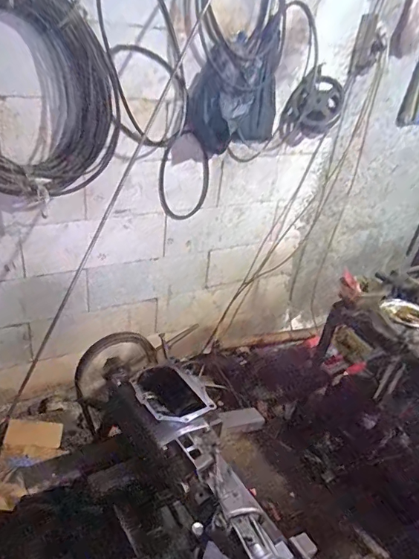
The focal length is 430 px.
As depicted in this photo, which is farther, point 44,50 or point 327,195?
point 327,195

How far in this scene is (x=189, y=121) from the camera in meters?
1.668

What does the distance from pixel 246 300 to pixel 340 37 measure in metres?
1.121

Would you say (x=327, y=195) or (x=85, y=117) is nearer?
(x=85, y=117)

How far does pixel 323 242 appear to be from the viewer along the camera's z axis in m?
2.307

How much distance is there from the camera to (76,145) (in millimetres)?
1427

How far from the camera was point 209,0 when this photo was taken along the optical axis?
145.7cm

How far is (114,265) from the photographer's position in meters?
1.774

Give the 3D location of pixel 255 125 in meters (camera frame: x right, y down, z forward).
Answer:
(0.169, -0.572, 1.819)

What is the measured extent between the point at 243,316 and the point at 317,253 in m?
0.494

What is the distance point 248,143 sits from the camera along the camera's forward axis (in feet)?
6.050

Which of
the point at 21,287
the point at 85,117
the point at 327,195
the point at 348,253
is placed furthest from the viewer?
the point at 348,253

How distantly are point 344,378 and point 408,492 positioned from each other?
63.1 cm

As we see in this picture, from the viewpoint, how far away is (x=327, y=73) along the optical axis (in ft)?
6.210

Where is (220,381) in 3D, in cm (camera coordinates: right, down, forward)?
(5.5, 53.6, 217.6)

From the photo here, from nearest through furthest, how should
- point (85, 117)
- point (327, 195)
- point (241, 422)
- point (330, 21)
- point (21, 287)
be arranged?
point (241, 422) → point (85, 117) → point (21, 287) → point (330, 21) → point (327, 195)

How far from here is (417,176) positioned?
8.433 feet

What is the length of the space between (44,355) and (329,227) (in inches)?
59.24

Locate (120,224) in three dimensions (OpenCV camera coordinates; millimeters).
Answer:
(-345, -197, 1689)

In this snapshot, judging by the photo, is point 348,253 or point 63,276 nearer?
point 63,276

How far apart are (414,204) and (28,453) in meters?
2.437

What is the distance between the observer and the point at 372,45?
1903 mm

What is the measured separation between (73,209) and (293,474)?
135.4cm
